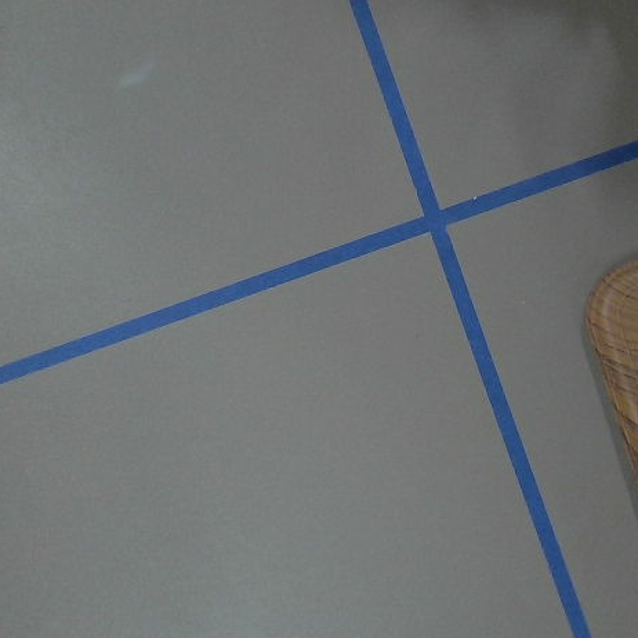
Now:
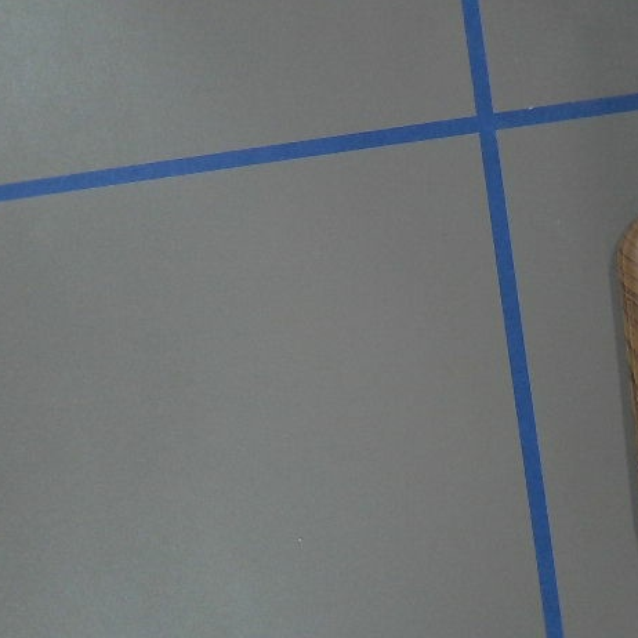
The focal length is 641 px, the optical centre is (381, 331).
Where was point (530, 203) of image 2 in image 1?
[494, 289]
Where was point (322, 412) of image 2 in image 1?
[336, 529]
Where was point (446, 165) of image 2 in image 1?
[406, 268]
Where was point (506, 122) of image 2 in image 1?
[454, 216]
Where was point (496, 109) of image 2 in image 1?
[442, 206]
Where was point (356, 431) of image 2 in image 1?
[373, 541]
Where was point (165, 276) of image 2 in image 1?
[157, 431]
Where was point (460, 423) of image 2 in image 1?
[470, 512]
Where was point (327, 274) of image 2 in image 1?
[314, 396]
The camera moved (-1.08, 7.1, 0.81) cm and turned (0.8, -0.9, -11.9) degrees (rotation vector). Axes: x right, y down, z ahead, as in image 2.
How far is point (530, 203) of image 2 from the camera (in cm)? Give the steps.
Same point in image 1: (494, 289)
Lens distortion: small
Without the rotation = (494, 289) rotated by (-0.8, 0.9, 11.9) degrees = (510, 323)
Shift in y = 323 - 203 = 120 px
Pixels from centre = 323 - 331 = -8 px
Depth = (focal length · move down - pixels from centre · move ahead) / shift = (641 · 7.1 - (-8) · 0.81) / 120 = (4551.1 - (-6.48)) / 120 = 4557.58 / 120 = 38.0 cm
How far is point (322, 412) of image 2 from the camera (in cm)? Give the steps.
Same point in image 1: (336, 529)
Lens distortion: small
Without the rotation = (336, 529) rotated by (-0.8, 0.9, 11.9) degrees = (305, 526)
Shift in y = 526 - 412 = 114 px
Pixels from centre = 526 - 331 = 195 px
Depth = (focal length · move down - pixels from centre · move ahead) / shift = (641 · 7.1 - 195 · 0.81) / 114 = (4551.1 - 157.95) / 114 = 4393.15 / 114 = 38.5 cm
